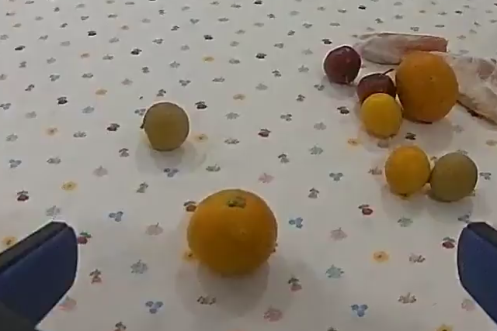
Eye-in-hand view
To fit around the orange at pixel (231,232), the fingers should spread 39mm.
The 3D distance between the small yellow fruit at pixel (408,169) and the dark red fruit at pixel (343,64) comes to 109mm.
In this image, the depth of the small yellow fruit at pixel (408,169) is roughly 302mm.
